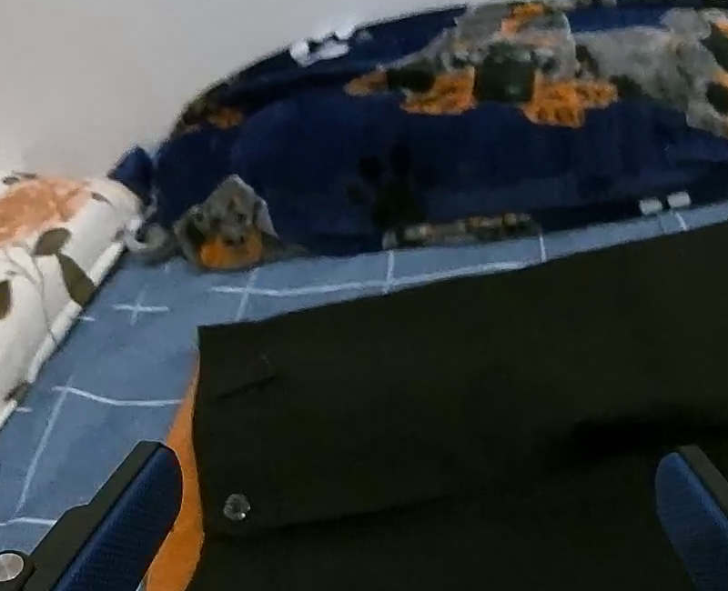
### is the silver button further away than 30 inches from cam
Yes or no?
no

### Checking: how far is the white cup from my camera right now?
This image doesn't seem to have a white cup in it.

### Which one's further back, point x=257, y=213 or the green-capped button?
I can't find the green-capped button in this picture.

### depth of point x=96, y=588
Maybe 3.0 inches.

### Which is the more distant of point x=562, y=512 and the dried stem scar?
The camera can't see the dried stem scar from here.

